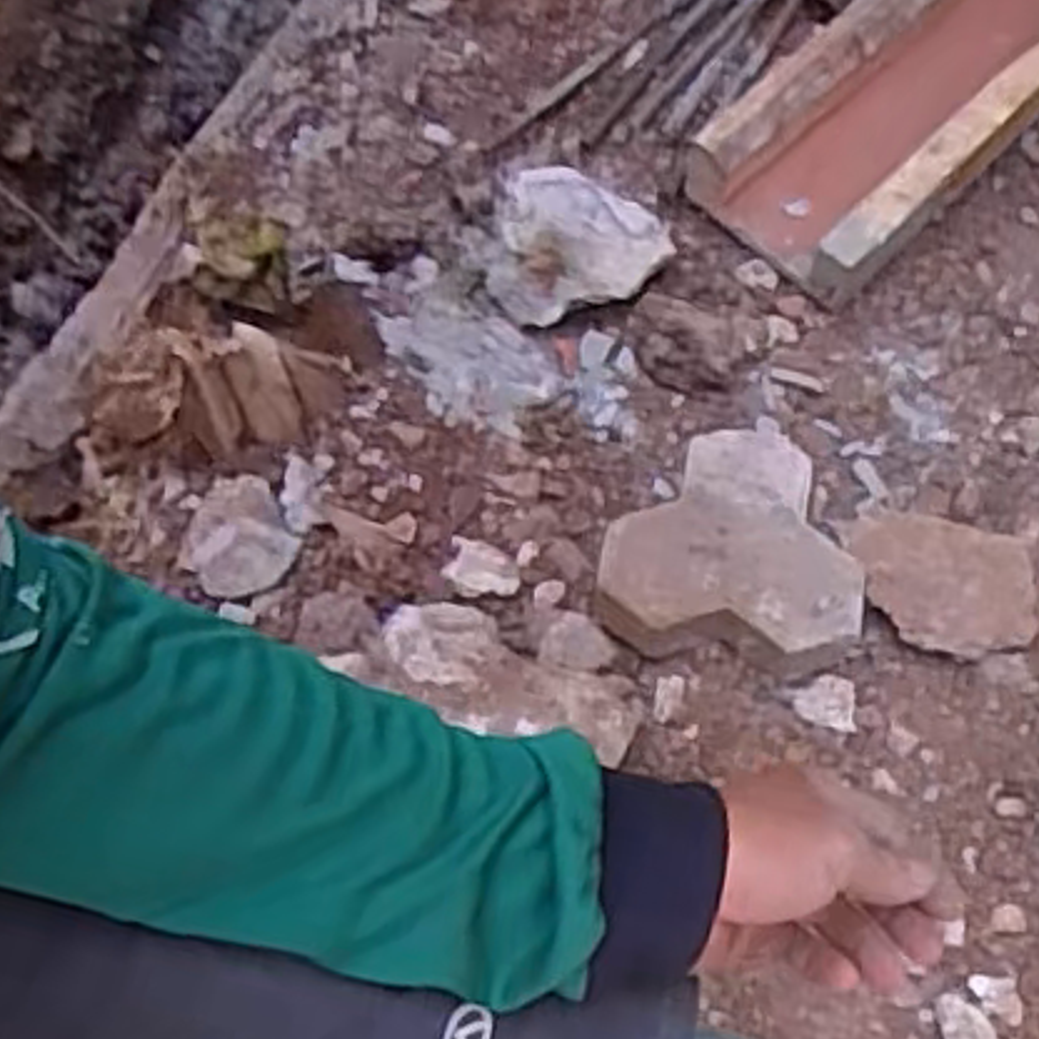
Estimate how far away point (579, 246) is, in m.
1.217
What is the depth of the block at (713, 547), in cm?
111.0
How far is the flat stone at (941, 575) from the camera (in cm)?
111.1
